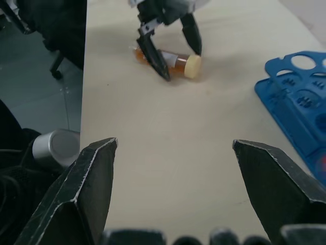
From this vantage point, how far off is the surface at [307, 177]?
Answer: Around 2.5 inches.
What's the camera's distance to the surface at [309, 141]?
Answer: Around 8.4 inches.
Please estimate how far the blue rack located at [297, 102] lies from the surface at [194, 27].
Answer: Around 6.9 inches.
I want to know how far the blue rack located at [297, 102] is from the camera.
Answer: Around 8.8 inches.
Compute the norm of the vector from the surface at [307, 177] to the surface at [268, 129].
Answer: Around 8.3 inches.
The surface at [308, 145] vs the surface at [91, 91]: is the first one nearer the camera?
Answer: Yes.
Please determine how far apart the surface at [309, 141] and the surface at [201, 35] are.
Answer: Around 9.3 inches.
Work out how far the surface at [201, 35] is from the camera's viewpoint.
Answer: Around 13.8 inches.
